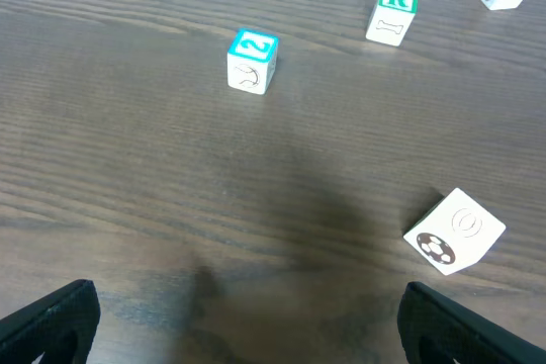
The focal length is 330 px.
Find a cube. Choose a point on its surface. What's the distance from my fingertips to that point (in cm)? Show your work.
Where the fingertips would meet: at (243, 298), depth ≈ 9.5 cm
Cube: at (254, 49), depth ≈ 22.5 cm
Forward = object depth - fingertip depth = 22.5 - 9.5 = 13.0 cm
Right of the fingertips ≈ 0.6 cm
Down from the fingertips ≈ -12.5 cm
Total distance = √(forward² + right² + down²) = √(13.0² + 0.6² + (-12.5)²) = 18.0 cm
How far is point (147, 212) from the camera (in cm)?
19.8
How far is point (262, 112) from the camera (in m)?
0.238
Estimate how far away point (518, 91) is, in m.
0.256
